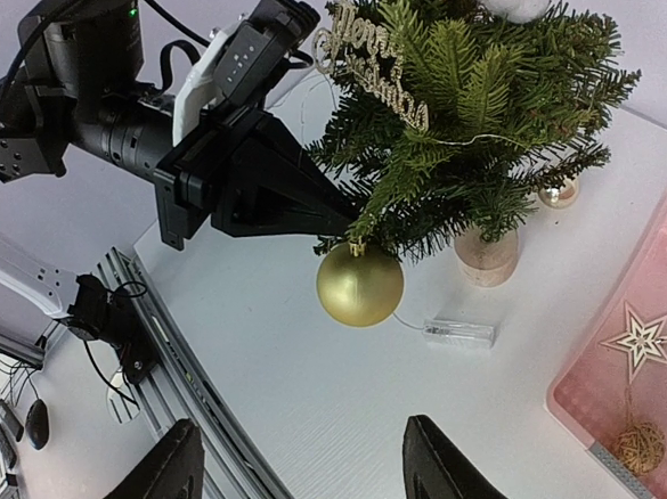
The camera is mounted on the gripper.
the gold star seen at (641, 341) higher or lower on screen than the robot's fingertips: Higher
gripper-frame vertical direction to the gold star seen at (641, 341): Down
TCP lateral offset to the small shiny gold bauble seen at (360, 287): Right 1.4 inches
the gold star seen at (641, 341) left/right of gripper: Right
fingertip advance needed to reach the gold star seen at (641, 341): 6.2 inches
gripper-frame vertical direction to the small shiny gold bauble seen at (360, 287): Down
